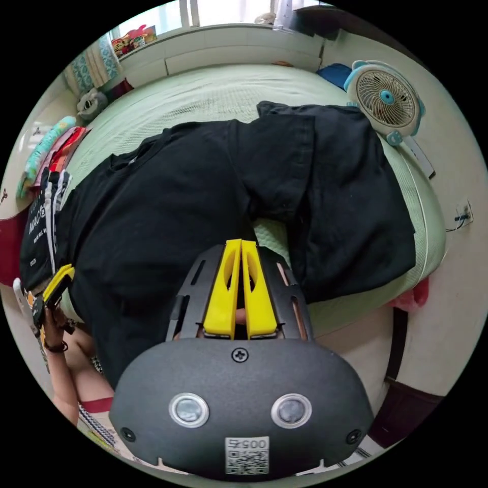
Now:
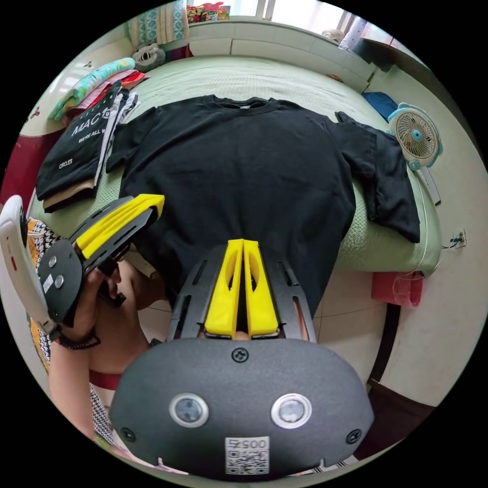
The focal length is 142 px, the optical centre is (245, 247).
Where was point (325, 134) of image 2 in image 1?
[221, 155]
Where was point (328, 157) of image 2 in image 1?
[217, 201]
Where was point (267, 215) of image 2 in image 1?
[142, 322]
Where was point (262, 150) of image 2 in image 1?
[134, 231]
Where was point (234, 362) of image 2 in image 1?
on the gripper
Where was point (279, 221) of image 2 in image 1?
[153, 328]
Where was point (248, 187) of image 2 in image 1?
[124, 290]
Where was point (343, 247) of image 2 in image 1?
hidden
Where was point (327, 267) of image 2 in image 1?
hidden
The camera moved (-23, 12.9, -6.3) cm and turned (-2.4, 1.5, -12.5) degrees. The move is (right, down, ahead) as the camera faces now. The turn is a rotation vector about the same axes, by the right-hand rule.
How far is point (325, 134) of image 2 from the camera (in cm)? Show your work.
Same point in image 1: (221, 155)
Lens distortion: too large to triangulate
Depth by eye ~ 28.4 cm
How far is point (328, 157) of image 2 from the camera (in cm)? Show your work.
Same point in image 1: (217, 201)
Lens distortion: too large to triangulate
Depth by eye ~ 26.8 cm
